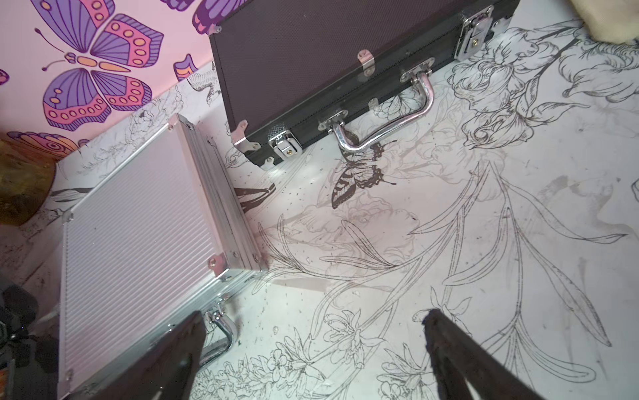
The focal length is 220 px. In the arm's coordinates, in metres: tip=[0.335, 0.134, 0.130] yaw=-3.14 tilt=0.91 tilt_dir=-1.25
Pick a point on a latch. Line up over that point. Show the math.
Latch: at (478, 24)
Where the gripper would land: (364, 309)
Error right in the image ≈ 0.127 m
Error up in the image ≈ 0.225 m
Image right, in the arm's axes = (cos(yaw), sin(yaw)) = (cos(-3.14), sin(-3.14)) = (-1.000, -0.002)
Image up, in the arm's axes = (-sin(yaw), cos(yaw)) = (0.002, -1.000)
Move = error right * image right + error up * image up = 0.127 * (-1.000, -0.002) + 0.225 * (0.002, -1.000) = (-0.127, -0.225) m
Target = tip + move = (0.335, 0.134) + (-0.127, -0.225) = (0.208, -0.091) m
Distance to move = sqrt((-0.127)^2 + (-0.225)^2) = 0.258 m
Already lined up (within 0.02 m)? 0.258 >= 0.02, so no
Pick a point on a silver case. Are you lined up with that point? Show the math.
Silver case: at (160, 253)
Where the gripper would land: (364, 309)
Error right in the image ≈ -0.187 m
Error up in the image ≈ 0.044 m
Image right, in the arm's axes = (cos(yaw), sin(yaw)) = (cos(-3.14), sin(-3.14)) = (-1.000, -0.002)
Image up, in the arm's axes = (-sin(yaw), cos(yaw)) = (0.002, -1.000)
Move = error right * image right + error up * image up = -0.187 * (-1.000, -0.002) + 0.044 * (0.002, -1.000) = (0.187, -0.044) m
Target = tip + move = (0.335, 0.134) + (0.187, -0.044) = (0.522, 0.090) m
Distance to move = sqrt(0.187^2 + (-0.044)^2) = 0.192 m
Lined up (within 0.02 m)? 0.192 >= 0.02, so no
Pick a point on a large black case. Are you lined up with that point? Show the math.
Large black case: at (311, 60)
Where the gripper would land: (364, 309)
Error right in the image ≈ -0.026 m
Error up in the image ≈ 0.219 m
Image right, in the arm's axes = (cos(yaw), sin(yaw)) = (cos(-3.14), sin(-3.14)) = (-1.000, -0.002)
Image up, in the arm's axes = (-sin(yaw), cos(yaw)) = (0.002, -1.000)
Move = error right * image right + error up * image up = -0.026 * (-1.000, -0.002) + 0.219 * (0.002, -1.000) = (0.026, -0.219) m
Target = tip + move = (0.335, 0.134) + (0.026, -0.219) = (0.361, -0.085) m
Distance to move = sqrt(0.026^2 + (-0.219)^2) = 0.221 m
Lined up (within 0.02 m)? 0.221 >= 0.02, so no
